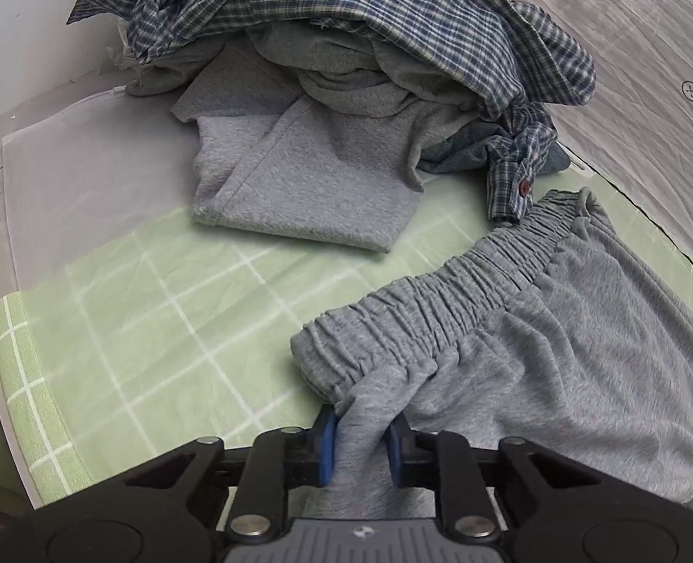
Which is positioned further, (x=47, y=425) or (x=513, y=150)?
(x=513, y=150)

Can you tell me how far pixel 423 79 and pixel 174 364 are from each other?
239 mm

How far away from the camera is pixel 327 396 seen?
0.157m

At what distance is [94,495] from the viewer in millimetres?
57

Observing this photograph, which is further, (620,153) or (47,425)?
(620,153)

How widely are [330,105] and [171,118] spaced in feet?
0.475

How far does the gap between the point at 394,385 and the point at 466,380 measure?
0.038 meters

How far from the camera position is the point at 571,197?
28.1 cm

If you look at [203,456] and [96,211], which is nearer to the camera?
[203,456]

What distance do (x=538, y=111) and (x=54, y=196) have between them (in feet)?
1.360

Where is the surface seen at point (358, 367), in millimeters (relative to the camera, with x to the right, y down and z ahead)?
(5, 35, 153)

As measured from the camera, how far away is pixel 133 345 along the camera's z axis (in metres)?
0.163

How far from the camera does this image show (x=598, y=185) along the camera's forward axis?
38.6cm

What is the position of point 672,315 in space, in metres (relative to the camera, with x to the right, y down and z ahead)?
(0.263, 0.018, 0.224)

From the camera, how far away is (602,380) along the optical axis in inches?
7.43

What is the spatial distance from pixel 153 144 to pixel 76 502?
0.273 m

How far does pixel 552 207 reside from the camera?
272 mm

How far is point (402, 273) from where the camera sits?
22.3 centimetres

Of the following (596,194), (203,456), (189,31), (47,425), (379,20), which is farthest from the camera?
(596,194)

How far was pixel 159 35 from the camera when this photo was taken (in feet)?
0.713

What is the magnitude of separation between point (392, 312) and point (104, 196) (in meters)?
0.205

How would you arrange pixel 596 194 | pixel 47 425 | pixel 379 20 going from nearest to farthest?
pixel 47 425 < pixel 379 20 < pixel 596 194

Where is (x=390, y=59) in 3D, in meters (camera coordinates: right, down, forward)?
(0.027, -0.147, 0.219)
